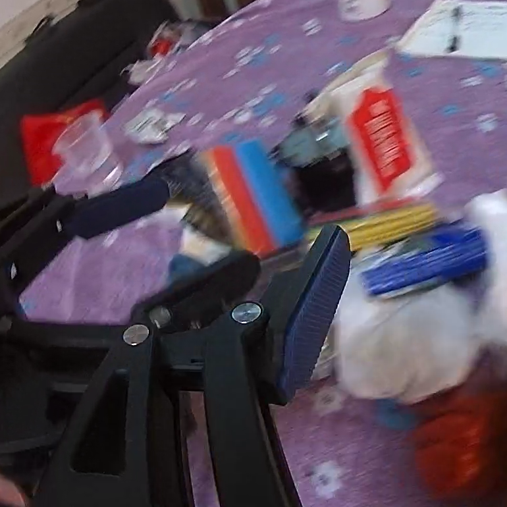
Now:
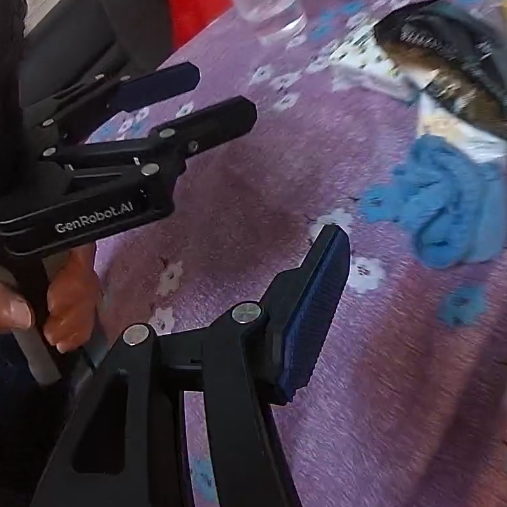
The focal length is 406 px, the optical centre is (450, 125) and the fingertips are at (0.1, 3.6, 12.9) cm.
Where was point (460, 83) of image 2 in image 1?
[202, 212]
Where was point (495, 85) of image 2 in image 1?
[219, 211]
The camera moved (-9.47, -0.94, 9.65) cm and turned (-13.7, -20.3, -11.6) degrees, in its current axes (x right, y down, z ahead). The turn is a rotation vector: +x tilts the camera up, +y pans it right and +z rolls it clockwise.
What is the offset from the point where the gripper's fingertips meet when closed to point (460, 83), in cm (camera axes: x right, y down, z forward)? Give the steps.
Match in image 1: (202, 212)
Lens distortion: too large to triangulate
Depth by eye ≈ 22.1 cm
Right of the camera = (x - centre x) × depth / focal length = (460 - 450) × 22.1 / 406 = 0.5 cm
Down from the camera = (y - centre y) × depth / focal length = (83 - 125) × 22.1 / 406 = -2.3 cm
Offset = (right, down, depth) - fingertips = (0.5, -2.3, 22.1) - (0.1, 3.6, 12.9) = (0.4, -5.9, 9.2) cm
Would closing now pinch that exact spot? no
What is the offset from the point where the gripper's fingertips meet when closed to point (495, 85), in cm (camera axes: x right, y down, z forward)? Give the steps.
Match in image 1: (219, 211)
Lens distortion: too large to triangulate
Depth by eye ≈ 20.6 cm
Right of the camera = (x - centre x) × depth / focal length = (495 - 450) × 20.6 / 406 = 2.3 cm
Down from the camera = (y - centre y) × depth / focal length = (85 - 125) × 20.6 / 406 = -2.0 cm
Offset = (right, down, depth) - fingertips = (2.3, -2.0, 20.6) - (0.1, 3.6, 12.9) = (2.2, -5.6, 7.7) cm
Would closing now pinch that exact spot? no
